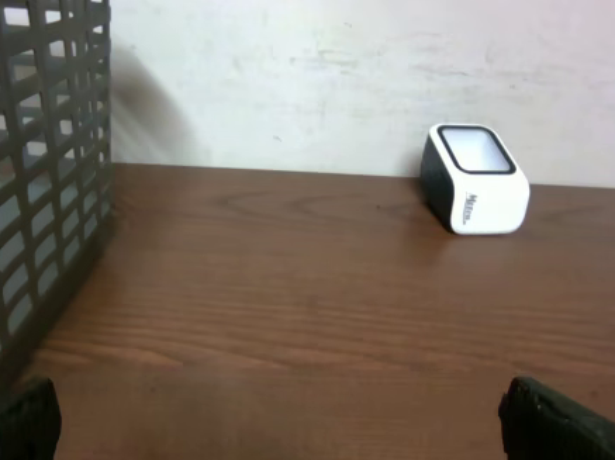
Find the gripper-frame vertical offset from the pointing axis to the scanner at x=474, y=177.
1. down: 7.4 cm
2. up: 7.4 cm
1
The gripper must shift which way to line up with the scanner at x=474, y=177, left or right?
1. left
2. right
2
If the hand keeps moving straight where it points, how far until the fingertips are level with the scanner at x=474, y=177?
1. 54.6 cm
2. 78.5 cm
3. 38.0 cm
3
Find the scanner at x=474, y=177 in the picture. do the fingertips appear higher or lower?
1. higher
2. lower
2
